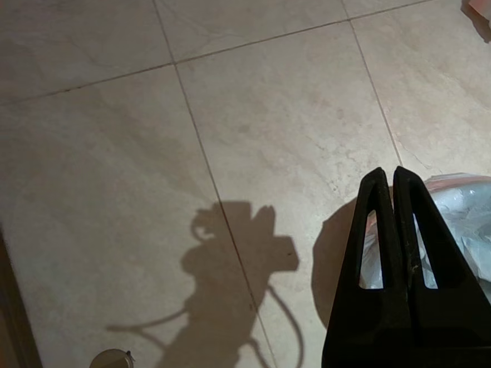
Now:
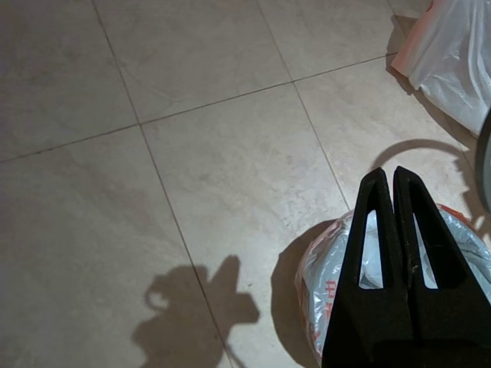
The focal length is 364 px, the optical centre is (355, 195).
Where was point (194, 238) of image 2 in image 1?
[230, 197]
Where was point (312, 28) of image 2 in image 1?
out of view
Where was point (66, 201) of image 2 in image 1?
[96, 147]
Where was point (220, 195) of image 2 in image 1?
[260, 150]
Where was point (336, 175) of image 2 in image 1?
[393, 135]
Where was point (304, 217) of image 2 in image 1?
[353, 182]
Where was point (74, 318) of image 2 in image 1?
[105, 273]
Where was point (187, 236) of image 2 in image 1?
[223, 195]
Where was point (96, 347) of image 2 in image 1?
[127, 306]
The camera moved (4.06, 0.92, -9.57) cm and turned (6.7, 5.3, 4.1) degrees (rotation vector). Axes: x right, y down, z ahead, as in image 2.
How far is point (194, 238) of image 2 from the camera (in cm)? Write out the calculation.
In image 1: (230, 197)
Lens distortion: small
Corrected for the turn = (230, 197) rotated by (-6.7, -5.3, -4.1) degrees = (192, 251)
Disparity in y = 251 − 238 = 13 px
Pixels from centre = 251 − 195 = 56 px
Depth = (focal length × move down − pixels from centre × move ahead) ÷ disparity = (364 × 0.92 − 56 × (-9.57)) ÷ 13 = (334.88 − (-535.92)) ÷ 13 = 870.8 ÷ 13 = 67.0 cm
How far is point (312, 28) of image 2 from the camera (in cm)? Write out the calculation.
In image 1: out of view, so can't triangulate
Estimated depth ≈ 81.5 cm
